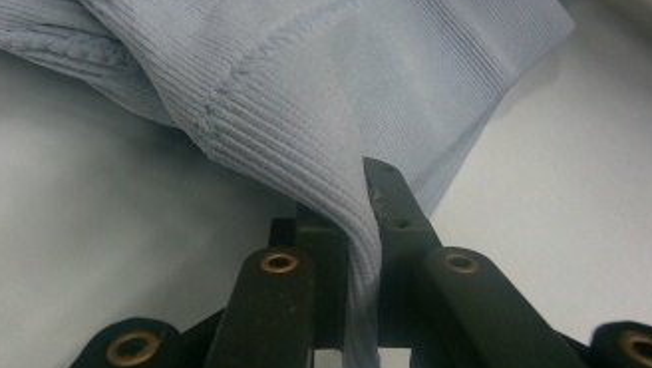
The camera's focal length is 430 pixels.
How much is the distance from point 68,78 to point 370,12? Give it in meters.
0.105m
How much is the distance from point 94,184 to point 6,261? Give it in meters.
0.028m
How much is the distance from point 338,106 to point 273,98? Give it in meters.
0.016m
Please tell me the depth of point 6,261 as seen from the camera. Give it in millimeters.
101mm
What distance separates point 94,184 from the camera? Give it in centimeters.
11.5cm
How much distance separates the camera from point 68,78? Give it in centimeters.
11.3cm
